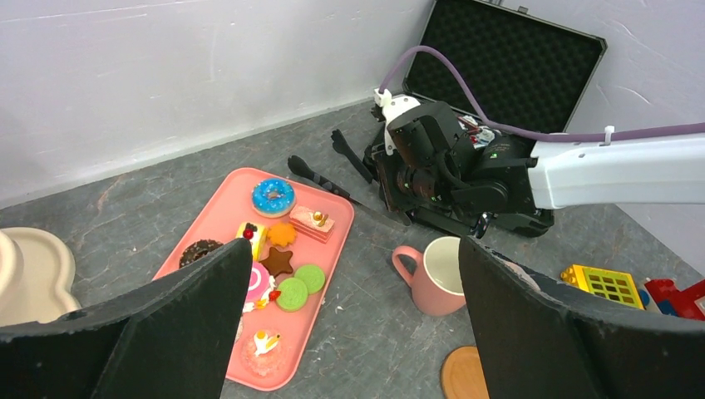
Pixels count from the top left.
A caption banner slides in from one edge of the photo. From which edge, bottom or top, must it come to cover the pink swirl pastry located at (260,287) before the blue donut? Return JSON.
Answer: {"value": "bottom"}
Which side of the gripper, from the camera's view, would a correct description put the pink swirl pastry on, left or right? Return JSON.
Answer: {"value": "left"}
